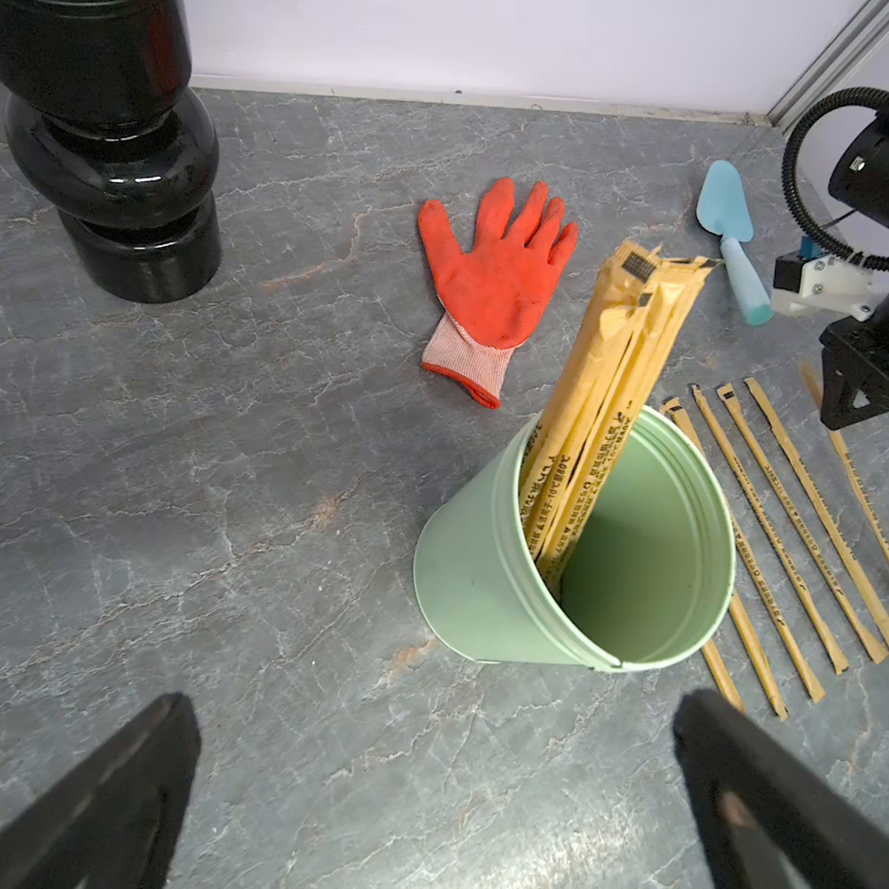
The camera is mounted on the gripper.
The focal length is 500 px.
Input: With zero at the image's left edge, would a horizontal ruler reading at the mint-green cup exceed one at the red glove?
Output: yes
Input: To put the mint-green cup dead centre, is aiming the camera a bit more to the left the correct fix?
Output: no
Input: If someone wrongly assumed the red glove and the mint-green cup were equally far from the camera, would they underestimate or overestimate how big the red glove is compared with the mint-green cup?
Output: underestimate
